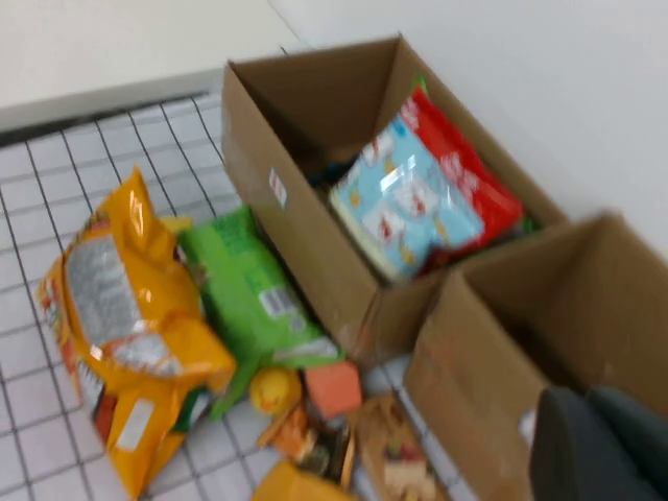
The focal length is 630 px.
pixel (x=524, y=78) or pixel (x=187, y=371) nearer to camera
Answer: In the depth comparison of pixel (x=524, y=78) and pixel (x=187, y=371), the closer one is pixel (x=187, y=371).
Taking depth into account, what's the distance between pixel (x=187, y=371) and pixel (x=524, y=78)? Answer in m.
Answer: A straight line from pixel (x=187, y=371) to pixel (x=524, y=78) would be 0.396 meters long.
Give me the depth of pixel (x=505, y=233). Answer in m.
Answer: In camera coordinates, pixel (x=505, y=233) has a depth of 0.550 meters.
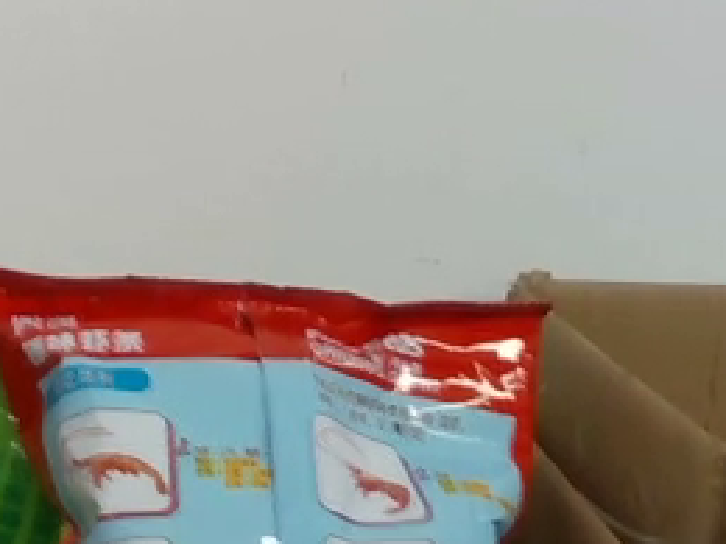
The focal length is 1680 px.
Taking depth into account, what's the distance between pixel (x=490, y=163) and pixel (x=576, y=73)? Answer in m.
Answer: A straight line from pixel (x=490, y=163) to pixel (x=576, y=73) would be 0.044 meters long.
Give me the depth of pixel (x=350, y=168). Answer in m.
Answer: In camera coordinates, pixel (x=350, y=168) has a depth of 0.598 meters.
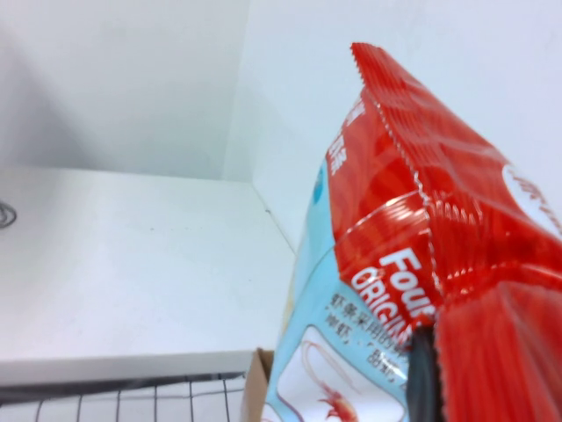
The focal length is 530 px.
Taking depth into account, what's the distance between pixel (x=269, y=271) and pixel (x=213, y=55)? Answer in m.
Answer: A straight line from pixel (x=269, y=271) to pixel (x=213, y=55) would be 0.491 meters long.
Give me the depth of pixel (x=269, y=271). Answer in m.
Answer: In camera coordinates, pixel (x=269, y=271) has a depth of 0.882 meters.
